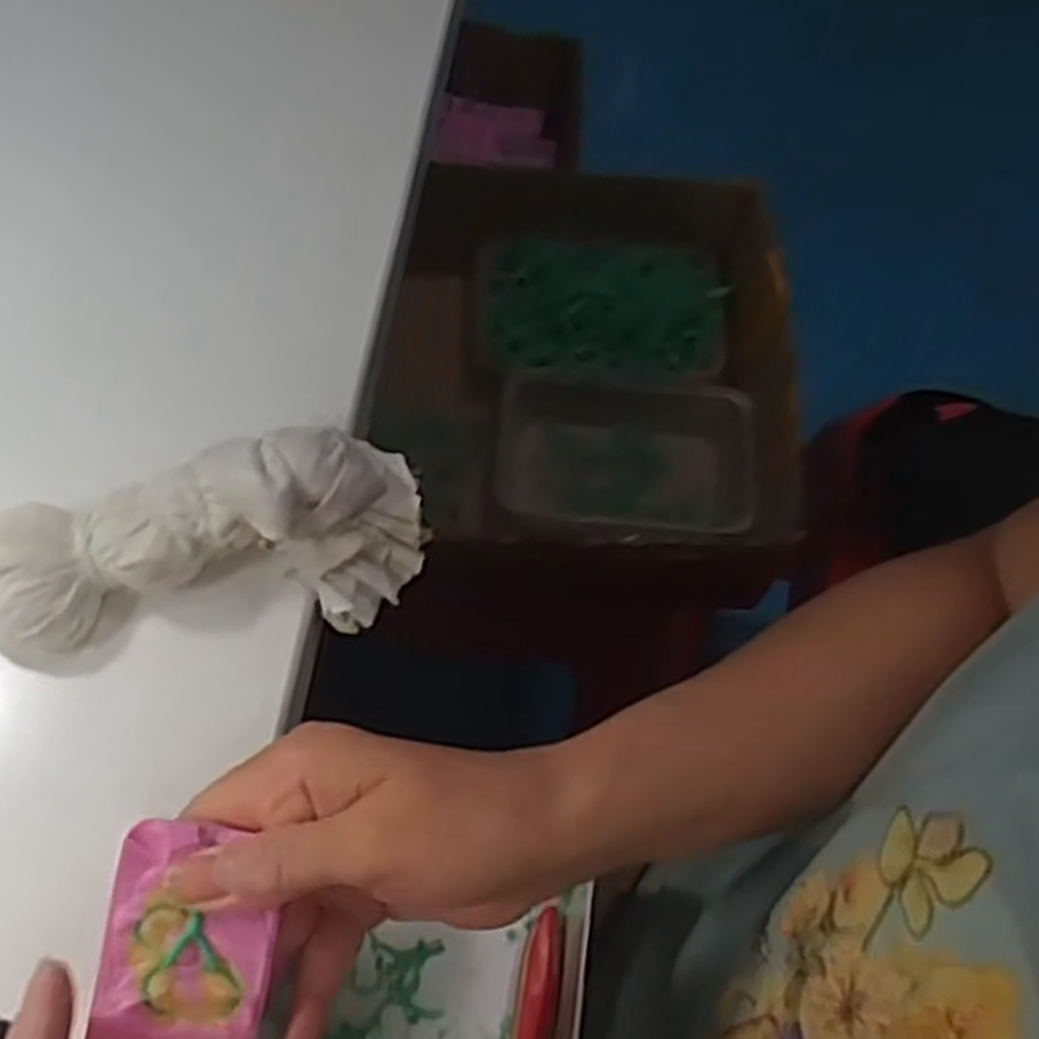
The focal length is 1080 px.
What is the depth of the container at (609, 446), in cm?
71.1
